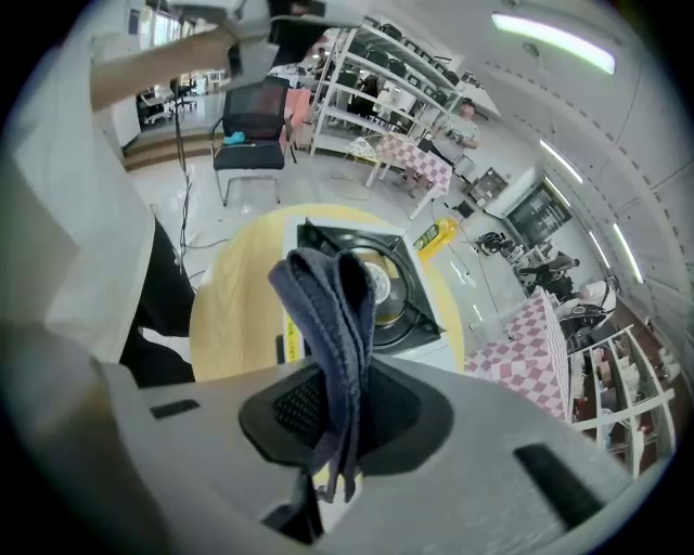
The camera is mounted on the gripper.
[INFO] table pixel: (234,315)
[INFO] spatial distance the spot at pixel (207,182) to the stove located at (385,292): 1947 mm.
